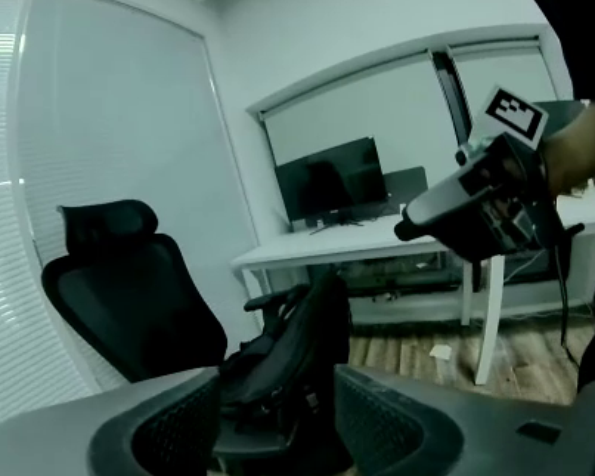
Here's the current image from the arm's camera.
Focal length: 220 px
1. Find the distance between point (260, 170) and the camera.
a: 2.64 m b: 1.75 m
b: 1.75 m
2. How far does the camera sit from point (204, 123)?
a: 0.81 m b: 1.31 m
b: 1.31 m
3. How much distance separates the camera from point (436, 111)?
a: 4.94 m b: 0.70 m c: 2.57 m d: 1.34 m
d: 1.34 m
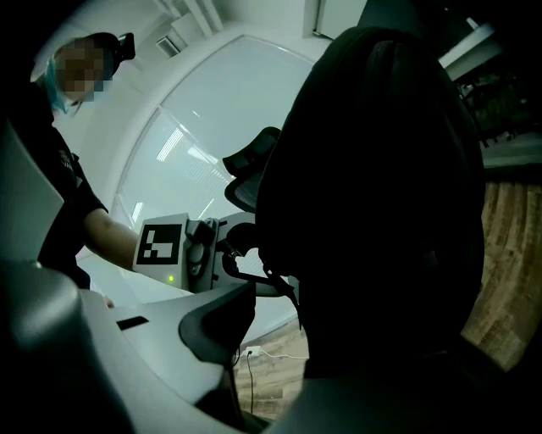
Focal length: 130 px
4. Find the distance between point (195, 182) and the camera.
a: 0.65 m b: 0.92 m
b: 0.92 m
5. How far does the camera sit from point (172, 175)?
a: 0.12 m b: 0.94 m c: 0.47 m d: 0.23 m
b: 0.94 m
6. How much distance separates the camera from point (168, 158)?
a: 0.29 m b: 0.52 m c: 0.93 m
c: 0.93 m
